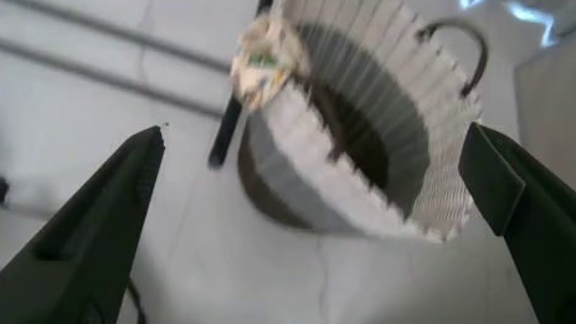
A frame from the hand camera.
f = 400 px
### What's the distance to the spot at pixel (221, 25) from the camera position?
Looks like 115.3 cm.

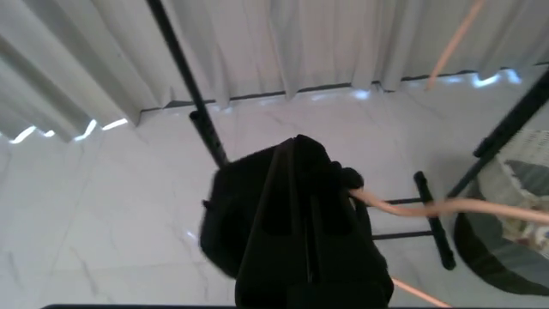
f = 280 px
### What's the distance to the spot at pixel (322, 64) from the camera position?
Looks like 147.6 cm.

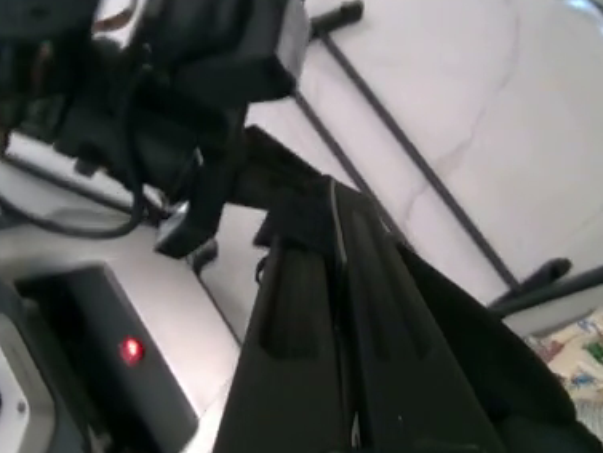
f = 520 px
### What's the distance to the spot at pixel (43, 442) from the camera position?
Looks like 40.6 cm.

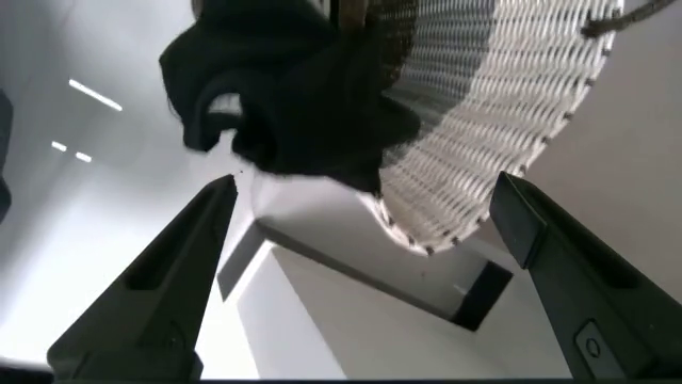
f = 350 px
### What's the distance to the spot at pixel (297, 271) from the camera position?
Looks like 60.4 cm.

